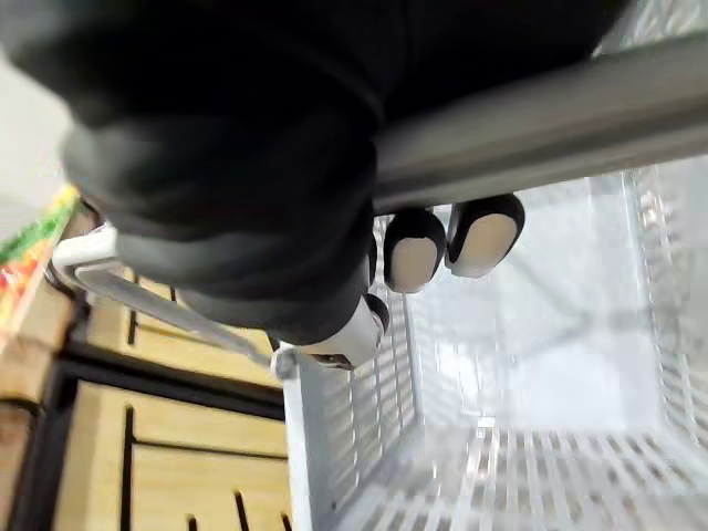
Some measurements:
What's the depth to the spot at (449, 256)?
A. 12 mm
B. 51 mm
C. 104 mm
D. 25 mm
C
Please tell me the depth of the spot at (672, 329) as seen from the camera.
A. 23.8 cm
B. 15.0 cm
A
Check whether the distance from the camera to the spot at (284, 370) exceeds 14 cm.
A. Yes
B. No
A
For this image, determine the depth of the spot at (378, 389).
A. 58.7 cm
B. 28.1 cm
B
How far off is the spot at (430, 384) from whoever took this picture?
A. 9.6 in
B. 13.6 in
B
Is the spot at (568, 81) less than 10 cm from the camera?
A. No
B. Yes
B
